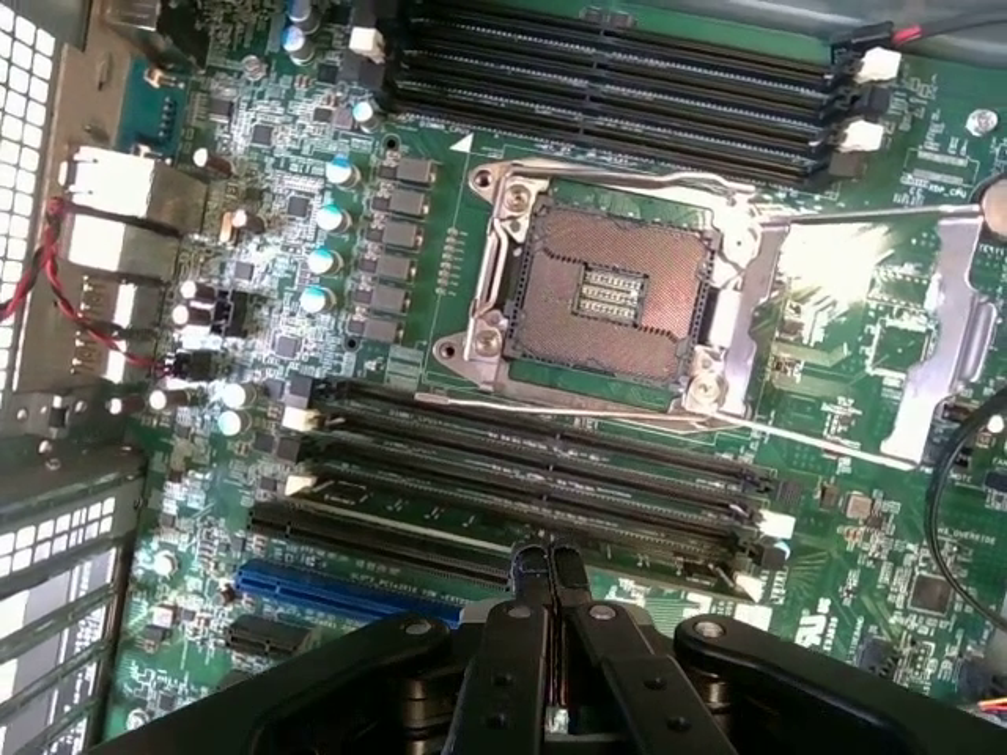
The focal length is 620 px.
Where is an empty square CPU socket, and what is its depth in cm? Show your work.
Location: (606, 301)
Opposite edges: (520, 276), (700, 314)
Span in pixels = sqrt((700 - 520)^2 + (314 - 276)^2) = 184 px
Physical span ≈ 5.8 cm
Distance from the camera = focal length * physical span / span in pixels = 620 * 5.8 / 184 = 19.5 cm
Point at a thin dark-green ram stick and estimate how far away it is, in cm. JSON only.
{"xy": [427, 521], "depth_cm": 18.8}
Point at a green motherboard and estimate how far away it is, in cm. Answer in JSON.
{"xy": [881, 537], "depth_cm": 19.4}
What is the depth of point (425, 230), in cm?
20.0
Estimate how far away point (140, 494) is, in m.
0.212
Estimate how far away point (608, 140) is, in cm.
19.1
